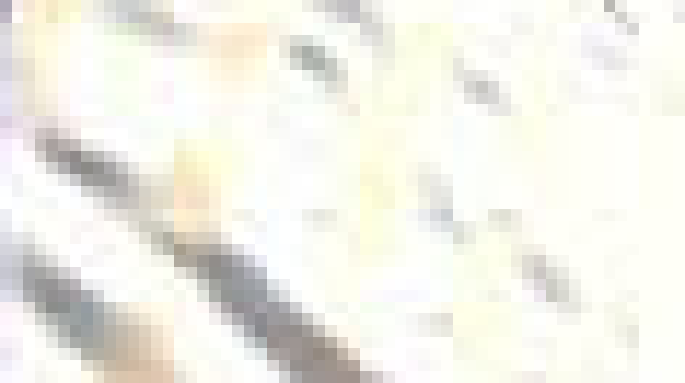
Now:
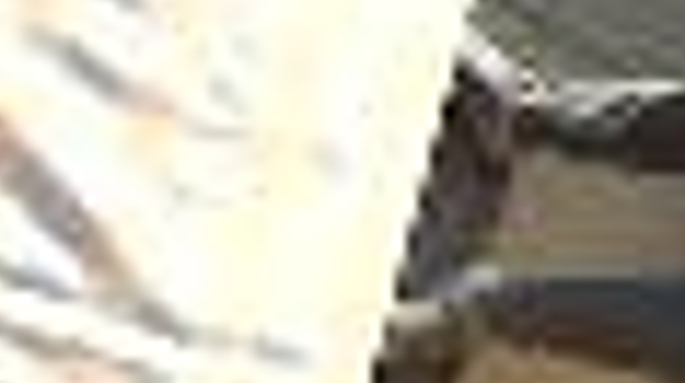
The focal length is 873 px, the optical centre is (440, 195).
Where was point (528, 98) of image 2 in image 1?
hidden
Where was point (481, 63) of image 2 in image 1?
hidden
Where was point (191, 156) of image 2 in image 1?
out of view
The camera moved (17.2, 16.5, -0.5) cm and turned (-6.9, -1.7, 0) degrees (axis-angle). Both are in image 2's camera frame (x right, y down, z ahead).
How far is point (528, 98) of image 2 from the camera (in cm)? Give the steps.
Same point in image 1: hidden, so can't triangulate
Estimated depth ~ 144.7 cm
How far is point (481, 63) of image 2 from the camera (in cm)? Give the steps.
Same point in image 1: hidden, so can't triangulate
Estimated depth ~ 141.0 cm
